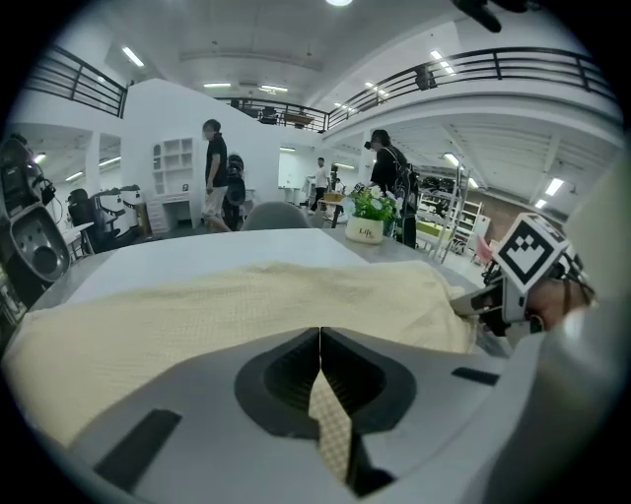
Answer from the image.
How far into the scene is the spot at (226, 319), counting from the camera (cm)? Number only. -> 15.6
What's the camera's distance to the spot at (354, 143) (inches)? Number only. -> 151.1
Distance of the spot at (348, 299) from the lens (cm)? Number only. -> 20.5
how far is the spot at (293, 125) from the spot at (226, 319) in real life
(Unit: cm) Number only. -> 606.2
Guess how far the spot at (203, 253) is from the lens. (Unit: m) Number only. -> 0.312
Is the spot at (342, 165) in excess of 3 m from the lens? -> yes
